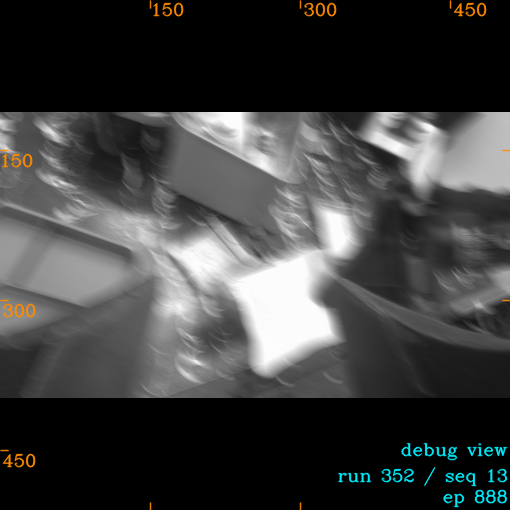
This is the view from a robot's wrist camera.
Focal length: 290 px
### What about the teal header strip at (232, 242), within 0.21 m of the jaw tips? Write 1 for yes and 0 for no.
0

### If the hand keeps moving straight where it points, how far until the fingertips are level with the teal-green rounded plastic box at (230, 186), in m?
0.213

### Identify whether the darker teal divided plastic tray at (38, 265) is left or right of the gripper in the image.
left

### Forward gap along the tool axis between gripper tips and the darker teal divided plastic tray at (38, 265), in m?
0.100

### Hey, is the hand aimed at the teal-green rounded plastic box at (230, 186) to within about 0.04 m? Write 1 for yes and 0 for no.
0

